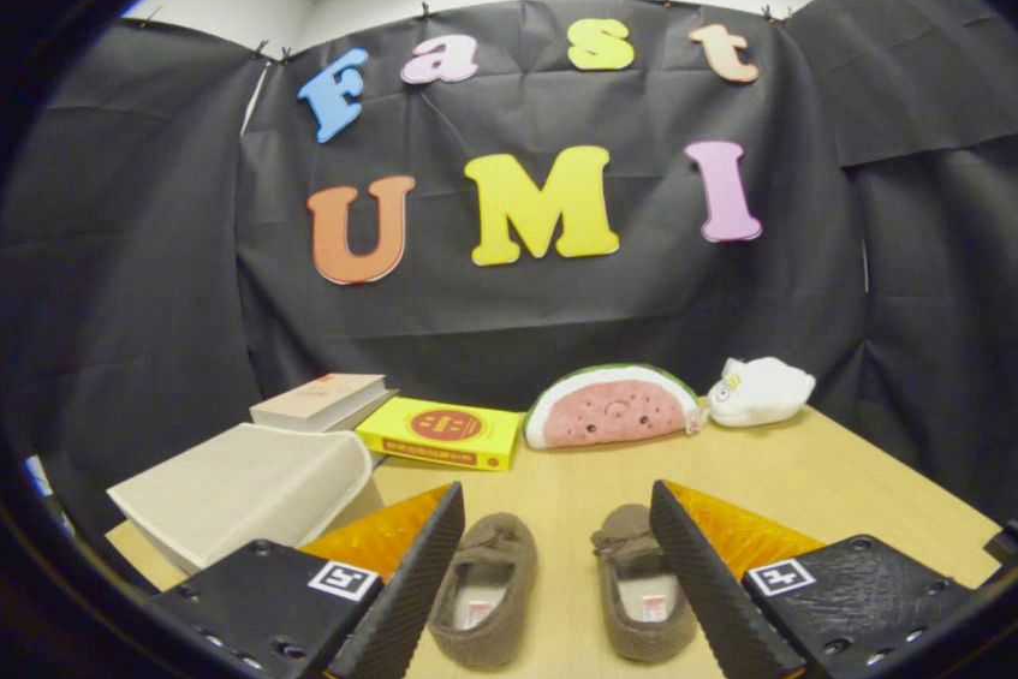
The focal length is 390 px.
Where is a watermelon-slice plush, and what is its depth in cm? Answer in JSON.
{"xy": [609, 405], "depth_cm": 60.3}
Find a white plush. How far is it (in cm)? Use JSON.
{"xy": [757, 391], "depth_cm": 59.9}
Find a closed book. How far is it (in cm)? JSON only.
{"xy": [320, 400], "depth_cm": 57.8}
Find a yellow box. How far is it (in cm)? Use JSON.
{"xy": [444, 433], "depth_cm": 57.5}
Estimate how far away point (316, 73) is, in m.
0.891
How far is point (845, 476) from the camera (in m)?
0.377
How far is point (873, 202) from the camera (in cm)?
80.6
